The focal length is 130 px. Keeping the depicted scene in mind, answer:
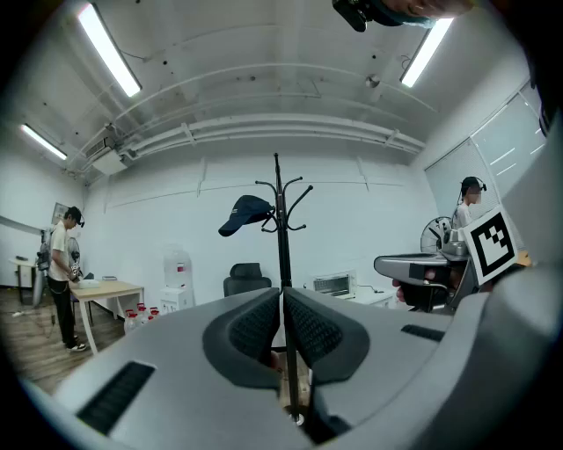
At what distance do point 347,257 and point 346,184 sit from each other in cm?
108.6

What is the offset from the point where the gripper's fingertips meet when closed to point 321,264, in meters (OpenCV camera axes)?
(0.475, 0.453, 1.451)

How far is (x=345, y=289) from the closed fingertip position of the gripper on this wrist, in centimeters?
128.4

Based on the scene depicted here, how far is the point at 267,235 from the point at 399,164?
294.3cm

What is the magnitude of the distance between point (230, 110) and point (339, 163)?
1954 millimetres

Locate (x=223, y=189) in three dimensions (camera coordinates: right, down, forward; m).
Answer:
(-0.813, -0.483, 1.736)

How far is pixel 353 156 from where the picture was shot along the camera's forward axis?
2.001 metres

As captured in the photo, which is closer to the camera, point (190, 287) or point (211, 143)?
point (190, 287)

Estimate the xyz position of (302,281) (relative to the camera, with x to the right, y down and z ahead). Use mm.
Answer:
(239, 695, 1512)

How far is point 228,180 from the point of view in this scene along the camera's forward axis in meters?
1.769

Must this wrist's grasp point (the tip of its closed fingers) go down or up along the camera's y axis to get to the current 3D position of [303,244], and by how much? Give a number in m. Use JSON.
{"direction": "down", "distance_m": 0.204}

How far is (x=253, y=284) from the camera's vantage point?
130.1cm

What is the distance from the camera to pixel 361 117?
1791 millimetres

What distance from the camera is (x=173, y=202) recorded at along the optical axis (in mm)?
1662

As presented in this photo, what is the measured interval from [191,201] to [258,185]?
997 mm

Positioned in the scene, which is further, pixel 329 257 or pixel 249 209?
pixel 329 257

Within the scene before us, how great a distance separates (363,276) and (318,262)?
68.9cm

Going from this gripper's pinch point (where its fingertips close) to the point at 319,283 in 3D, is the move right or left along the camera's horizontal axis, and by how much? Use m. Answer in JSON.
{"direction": "right", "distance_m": 0.339}

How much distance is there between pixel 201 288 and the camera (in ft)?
4.673

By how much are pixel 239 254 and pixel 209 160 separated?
5.086 ft

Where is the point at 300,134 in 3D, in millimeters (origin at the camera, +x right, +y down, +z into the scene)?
(253, -1256, 1637)

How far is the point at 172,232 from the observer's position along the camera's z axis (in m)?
1.566

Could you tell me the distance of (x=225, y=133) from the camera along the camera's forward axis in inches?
58.18

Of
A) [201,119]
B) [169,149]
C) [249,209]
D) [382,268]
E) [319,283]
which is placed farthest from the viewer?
[169,149]

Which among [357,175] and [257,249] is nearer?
[257,249]

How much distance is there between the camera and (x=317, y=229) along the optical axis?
65.45 inches

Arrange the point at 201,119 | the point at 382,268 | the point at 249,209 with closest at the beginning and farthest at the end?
the point at 382,268
the point at 249,209
the point at 201,119
